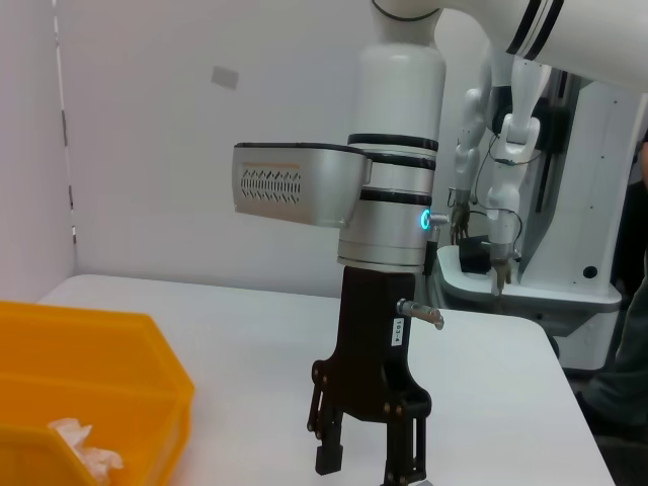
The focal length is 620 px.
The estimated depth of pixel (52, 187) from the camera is 74 cm.
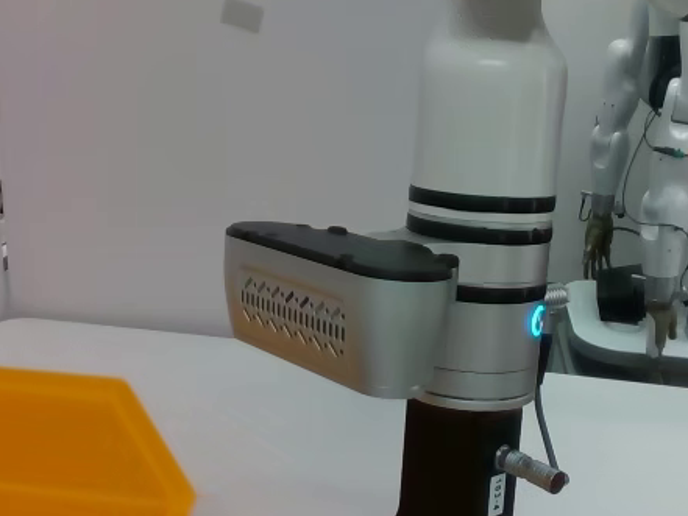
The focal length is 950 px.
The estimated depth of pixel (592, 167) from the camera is 229 cm.
